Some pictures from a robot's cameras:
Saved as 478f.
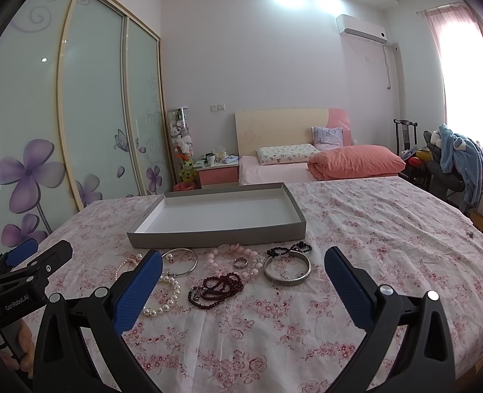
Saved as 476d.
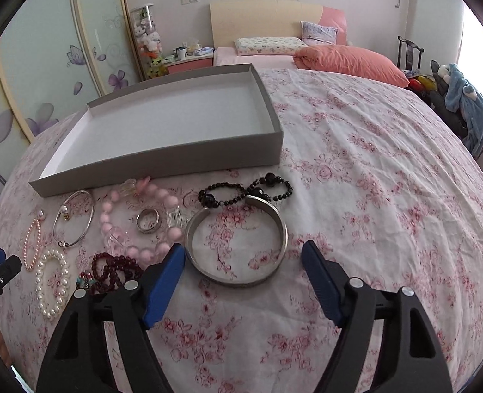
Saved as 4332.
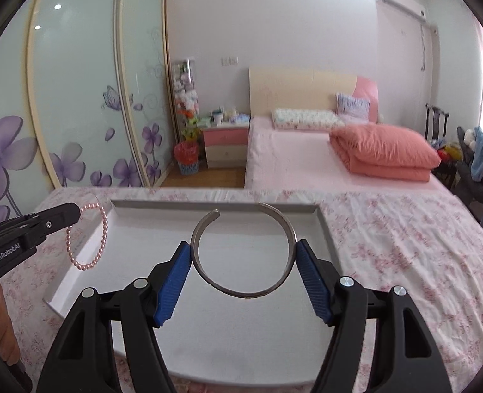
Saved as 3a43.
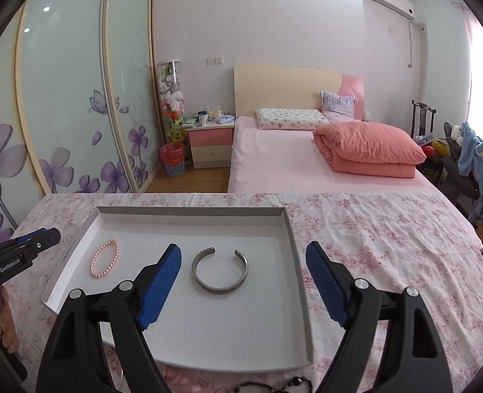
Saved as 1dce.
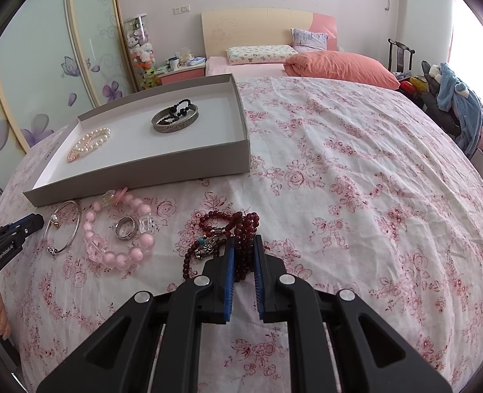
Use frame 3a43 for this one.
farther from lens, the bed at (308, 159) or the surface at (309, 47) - the surface at (309, 47)
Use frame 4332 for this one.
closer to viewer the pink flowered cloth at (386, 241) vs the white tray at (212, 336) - the white tray
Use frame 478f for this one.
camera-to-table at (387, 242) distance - 0.26 m
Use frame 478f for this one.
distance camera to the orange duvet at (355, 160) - 1.15 m
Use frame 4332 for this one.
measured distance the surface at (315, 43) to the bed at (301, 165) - 1.53 m
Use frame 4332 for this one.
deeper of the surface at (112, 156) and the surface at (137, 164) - the surface at (137, 164)
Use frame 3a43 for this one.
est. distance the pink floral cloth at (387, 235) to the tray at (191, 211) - 0.31 m
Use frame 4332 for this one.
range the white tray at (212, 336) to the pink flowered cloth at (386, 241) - 0.25 m
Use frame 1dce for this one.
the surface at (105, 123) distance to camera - 0.28 m
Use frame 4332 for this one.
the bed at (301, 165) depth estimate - 1.06 m
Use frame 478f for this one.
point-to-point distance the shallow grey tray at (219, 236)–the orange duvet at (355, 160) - 1.20 m
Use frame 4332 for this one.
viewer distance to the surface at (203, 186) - 1.74 m
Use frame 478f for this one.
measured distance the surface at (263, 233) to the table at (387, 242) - 0.22 m
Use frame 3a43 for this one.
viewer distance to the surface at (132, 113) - 1.43 m
